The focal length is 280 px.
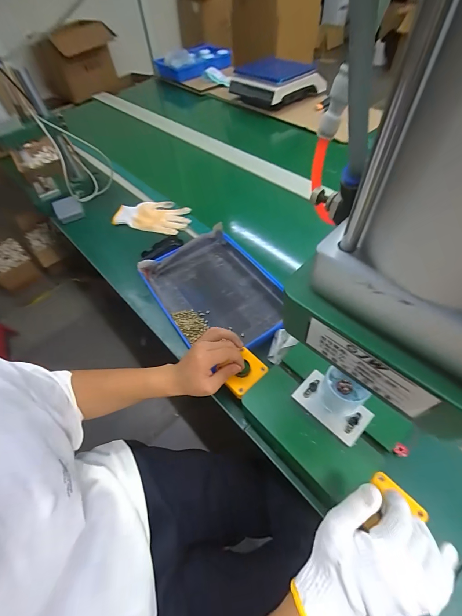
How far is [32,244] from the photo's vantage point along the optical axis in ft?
5.743

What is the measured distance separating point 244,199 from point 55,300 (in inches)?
51.74

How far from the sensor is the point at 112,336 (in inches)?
59.25

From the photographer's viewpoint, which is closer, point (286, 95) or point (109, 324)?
point (286, 95)

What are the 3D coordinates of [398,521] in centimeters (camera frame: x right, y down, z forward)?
(17.6, 22.5, 29.0)

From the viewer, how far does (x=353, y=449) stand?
1.215 feet

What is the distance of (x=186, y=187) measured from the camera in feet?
5.549

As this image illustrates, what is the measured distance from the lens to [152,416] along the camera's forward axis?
1.210 m

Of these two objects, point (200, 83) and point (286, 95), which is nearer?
point (286, 95)

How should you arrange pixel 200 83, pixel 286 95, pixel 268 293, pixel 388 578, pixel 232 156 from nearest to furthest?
pixel 388 578 < pixel 268 293 < pixel 232 156 < pixel 286 95 < pixel 200 83

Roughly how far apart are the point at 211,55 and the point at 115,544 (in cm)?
189.0

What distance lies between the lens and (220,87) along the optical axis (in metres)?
1.325

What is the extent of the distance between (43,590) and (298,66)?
1.433 metres

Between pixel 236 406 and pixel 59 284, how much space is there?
5.688ft

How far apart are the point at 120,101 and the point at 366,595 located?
73.61 inches

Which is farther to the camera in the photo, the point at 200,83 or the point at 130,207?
the point at 200,83

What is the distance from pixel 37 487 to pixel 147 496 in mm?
264

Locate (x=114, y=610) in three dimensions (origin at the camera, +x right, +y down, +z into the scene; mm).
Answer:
(-137, 356, 317)

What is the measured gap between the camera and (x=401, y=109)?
4.00 inches

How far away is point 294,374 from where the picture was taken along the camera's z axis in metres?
0.448

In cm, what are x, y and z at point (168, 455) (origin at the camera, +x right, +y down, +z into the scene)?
(-12.9, 30.8, 56.9)

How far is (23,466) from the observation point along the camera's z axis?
256 mm

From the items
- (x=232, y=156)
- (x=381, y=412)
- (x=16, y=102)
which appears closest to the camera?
(x=381, y=412)
